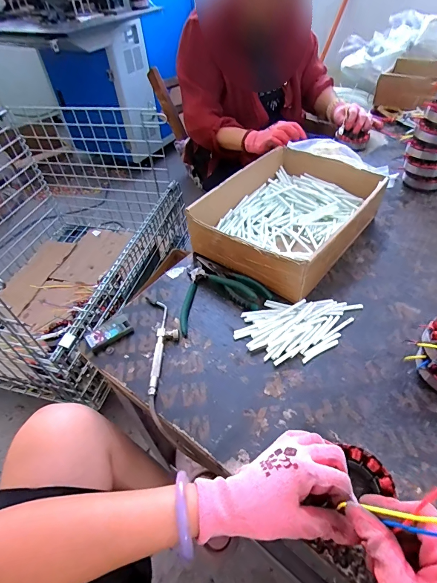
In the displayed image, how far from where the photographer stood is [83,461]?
39.7 centimetres

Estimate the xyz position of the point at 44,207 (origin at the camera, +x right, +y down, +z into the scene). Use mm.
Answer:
(-752, -363, 1450)

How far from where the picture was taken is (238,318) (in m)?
0.52

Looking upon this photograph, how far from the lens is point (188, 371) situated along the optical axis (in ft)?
1.53

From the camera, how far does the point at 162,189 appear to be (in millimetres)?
1225

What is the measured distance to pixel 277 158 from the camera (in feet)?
2.36

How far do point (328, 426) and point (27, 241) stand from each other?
1.42 metres

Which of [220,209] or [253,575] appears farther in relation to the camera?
[253,575]

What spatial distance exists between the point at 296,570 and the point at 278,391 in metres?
0.44

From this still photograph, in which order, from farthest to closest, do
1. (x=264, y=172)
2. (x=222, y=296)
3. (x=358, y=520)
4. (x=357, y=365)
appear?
(x=264, y=172) > (x=222, y=296) > (x=357, y=365) > (x=358, y=520)

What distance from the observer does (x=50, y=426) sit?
406 mm

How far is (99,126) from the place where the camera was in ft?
3.72

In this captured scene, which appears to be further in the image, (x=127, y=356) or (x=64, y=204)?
(x=64, y=204)

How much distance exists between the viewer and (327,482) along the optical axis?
294 millimetres

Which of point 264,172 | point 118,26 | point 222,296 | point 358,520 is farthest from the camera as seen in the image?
point 118,26

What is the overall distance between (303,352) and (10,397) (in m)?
0.99

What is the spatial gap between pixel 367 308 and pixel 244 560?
0.66 meters

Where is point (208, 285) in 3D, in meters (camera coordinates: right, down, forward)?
(-0.017, -0.010, 0.567)

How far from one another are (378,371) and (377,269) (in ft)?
0.68

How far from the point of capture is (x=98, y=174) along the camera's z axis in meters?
1.32

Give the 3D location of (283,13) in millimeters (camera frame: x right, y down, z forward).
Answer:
(173, -737, 889)

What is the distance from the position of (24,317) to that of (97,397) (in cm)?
48.0

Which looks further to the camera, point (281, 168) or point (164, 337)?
point (281, 168)
